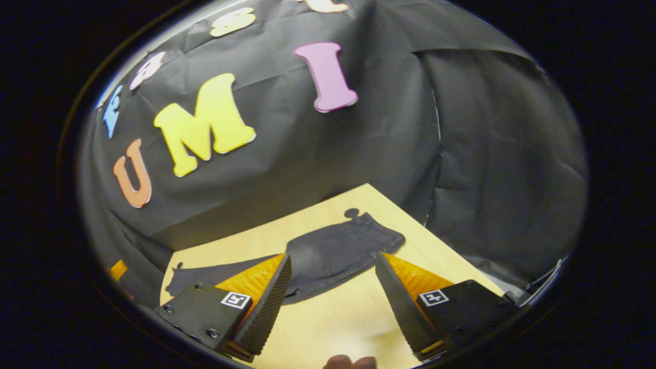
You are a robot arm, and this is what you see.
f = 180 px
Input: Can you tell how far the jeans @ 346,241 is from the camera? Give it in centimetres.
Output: 43.3 centimetres
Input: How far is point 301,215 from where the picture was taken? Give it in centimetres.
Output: 61.5 centimetres
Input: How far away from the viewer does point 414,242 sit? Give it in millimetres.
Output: 373 millimetres
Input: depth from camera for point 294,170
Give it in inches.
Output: 23.5 inches
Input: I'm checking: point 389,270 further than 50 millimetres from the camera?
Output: yes
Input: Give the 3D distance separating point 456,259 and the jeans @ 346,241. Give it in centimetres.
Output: 29.4 centimetres
